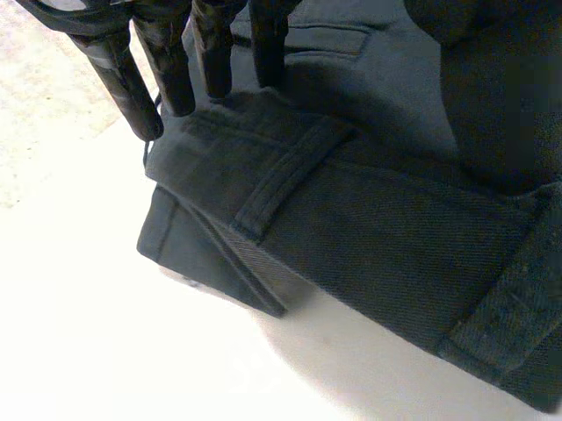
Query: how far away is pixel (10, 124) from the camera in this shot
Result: Around 52 centimetres.
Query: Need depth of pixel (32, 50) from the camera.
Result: Around 51 centimetres.
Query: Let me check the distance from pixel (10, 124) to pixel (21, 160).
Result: Around 6 centimetres.
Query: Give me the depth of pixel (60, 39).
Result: Around 52 centimetres.
